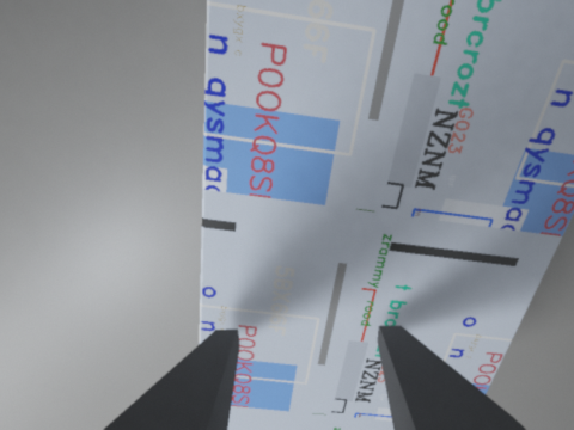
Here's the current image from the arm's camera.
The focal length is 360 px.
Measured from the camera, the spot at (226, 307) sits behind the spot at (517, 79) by 0.032 m.
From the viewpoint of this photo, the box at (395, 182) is 0.095 m away.
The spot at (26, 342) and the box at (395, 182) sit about 0.234 m from each other.
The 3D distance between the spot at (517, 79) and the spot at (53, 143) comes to 0.182 m.
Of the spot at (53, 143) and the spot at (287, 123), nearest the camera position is the spot at (287, 123).
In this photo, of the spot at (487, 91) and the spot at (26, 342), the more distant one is the spot at (26, 342).
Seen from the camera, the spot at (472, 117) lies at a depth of 0.087 m.
